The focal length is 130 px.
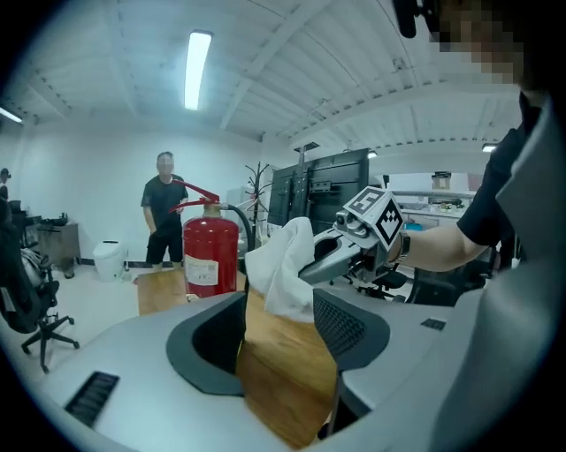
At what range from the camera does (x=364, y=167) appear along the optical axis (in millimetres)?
801

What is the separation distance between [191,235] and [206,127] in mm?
2884

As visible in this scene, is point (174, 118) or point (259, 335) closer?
point (259, 335)

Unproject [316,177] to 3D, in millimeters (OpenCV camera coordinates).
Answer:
(334, -394, 1131)

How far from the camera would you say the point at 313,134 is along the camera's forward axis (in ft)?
7.523

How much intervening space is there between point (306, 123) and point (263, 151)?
3.494 ft

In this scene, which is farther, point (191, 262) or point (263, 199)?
point (263, 199)

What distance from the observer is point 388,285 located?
1273mm

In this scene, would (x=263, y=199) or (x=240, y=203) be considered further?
(x=263, y=199)

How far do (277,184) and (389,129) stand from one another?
2.422 meters

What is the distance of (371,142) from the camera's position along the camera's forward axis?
2340 mm

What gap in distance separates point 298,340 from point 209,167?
2692 millimetres

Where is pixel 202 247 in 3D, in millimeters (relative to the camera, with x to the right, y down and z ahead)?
(-144, 50, 230)

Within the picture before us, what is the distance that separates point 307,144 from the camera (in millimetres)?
1115

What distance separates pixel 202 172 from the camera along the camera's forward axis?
2158 millimetres

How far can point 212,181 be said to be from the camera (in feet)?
7.494

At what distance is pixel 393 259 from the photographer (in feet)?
0.663
